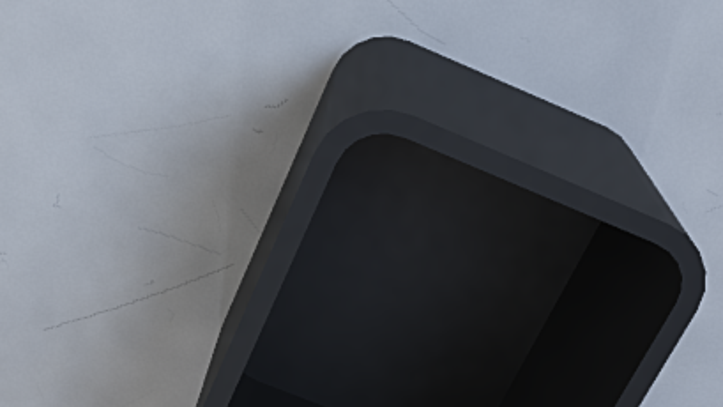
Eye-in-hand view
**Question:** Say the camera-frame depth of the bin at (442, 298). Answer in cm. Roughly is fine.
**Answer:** I'd estimate 27 cm.

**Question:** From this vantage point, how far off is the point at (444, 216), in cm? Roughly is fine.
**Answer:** It's 27 cm away.

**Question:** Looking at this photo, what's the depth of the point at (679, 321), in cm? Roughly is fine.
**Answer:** Depth: 21 cm.

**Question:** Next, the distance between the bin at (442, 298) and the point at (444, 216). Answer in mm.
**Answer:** It's about 23 mm.

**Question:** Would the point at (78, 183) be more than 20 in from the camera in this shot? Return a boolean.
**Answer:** False

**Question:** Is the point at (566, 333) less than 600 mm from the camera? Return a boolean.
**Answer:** True

